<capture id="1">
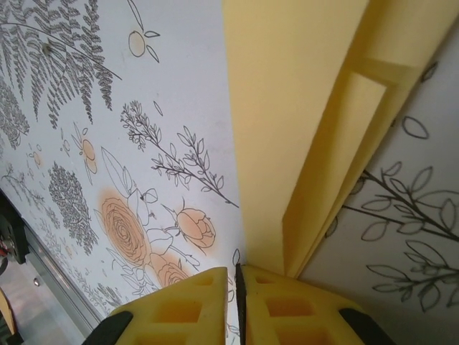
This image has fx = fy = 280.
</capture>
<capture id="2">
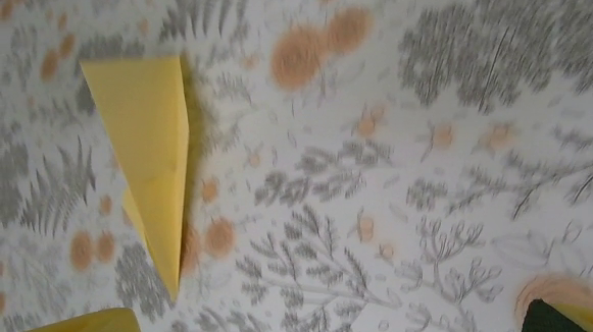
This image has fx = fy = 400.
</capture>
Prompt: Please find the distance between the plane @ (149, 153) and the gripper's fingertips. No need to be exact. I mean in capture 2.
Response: 265 mm.

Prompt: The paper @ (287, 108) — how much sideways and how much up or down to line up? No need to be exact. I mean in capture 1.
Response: 12 mm right, 58 mm up.

